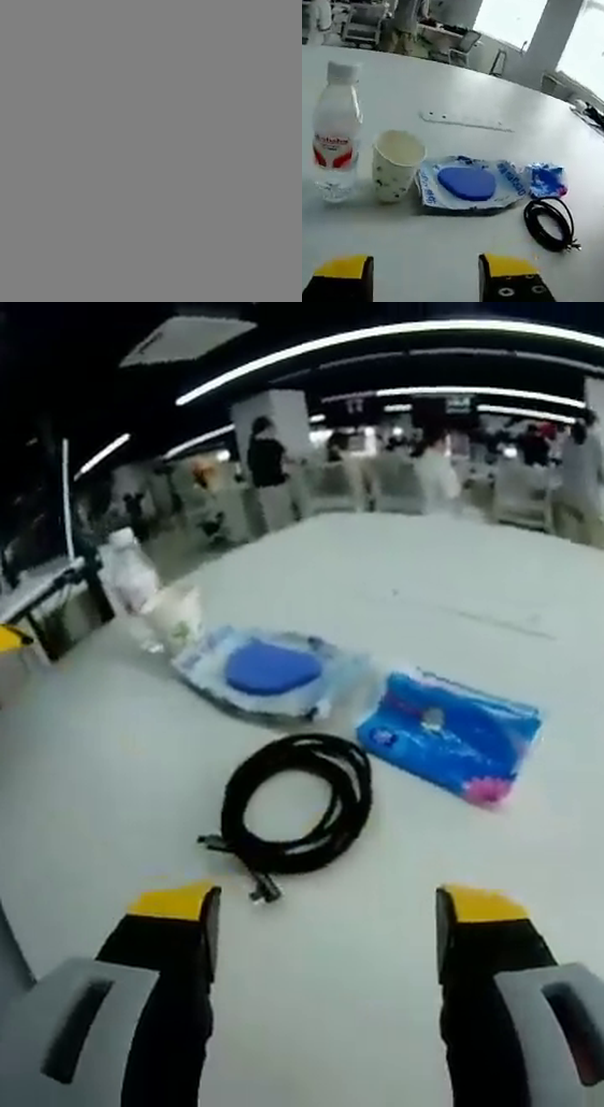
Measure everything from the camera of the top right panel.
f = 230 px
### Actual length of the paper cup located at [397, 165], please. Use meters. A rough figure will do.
0.10 m

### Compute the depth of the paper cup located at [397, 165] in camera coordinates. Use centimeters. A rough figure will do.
25 cm

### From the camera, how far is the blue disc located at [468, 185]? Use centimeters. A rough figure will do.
36 cm

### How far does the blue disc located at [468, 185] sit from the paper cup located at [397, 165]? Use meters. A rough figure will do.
0.15 m

